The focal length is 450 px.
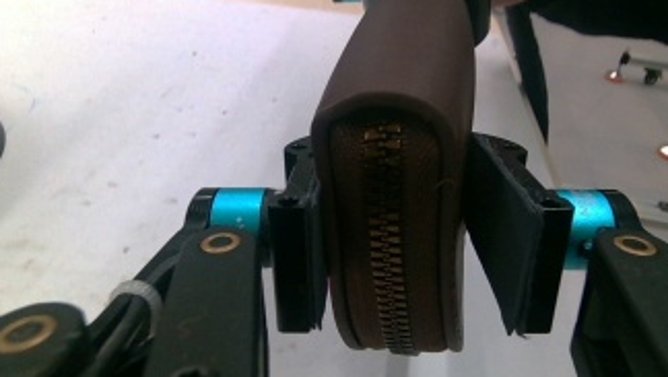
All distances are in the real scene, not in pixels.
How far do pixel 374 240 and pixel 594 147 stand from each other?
1.688 meters

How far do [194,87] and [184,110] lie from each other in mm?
27

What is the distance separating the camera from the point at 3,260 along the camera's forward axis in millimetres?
187

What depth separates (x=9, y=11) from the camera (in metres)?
0.373

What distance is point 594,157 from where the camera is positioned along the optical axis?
146.3 cm

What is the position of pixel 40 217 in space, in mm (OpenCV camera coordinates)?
(-129, 12, 205)

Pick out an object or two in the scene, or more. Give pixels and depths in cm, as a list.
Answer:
- wallet (409, 114): 7.9 cm

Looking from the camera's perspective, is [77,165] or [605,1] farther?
[605,1]

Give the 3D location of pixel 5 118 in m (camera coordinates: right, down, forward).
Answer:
(-0.185, -0.040, 0.260)

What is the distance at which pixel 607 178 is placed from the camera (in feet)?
4.519

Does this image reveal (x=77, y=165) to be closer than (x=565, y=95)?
Yes

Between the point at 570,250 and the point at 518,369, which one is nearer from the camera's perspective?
the point at 570,250

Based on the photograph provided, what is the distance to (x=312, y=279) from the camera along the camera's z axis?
0.278ft

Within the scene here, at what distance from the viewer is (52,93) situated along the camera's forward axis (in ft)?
0.927

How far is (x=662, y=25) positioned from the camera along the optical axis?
276 mm

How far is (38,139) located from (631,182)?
5.191 feet

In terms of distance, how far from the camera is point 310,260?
83 mm

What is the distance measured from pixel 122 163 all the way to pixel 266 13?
8.91 inches
